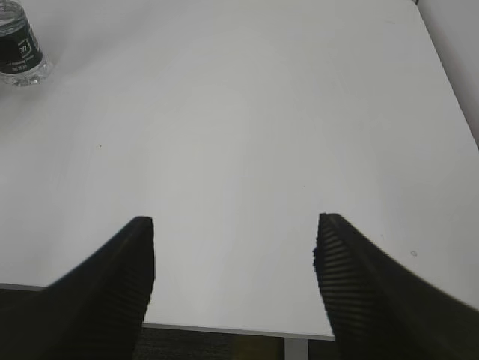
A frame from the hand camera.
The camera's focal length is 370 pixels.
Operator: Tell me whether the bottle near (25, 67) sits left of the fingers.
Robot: Yep
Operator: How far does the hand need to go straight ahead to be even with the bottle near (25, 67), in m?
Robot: 0.370
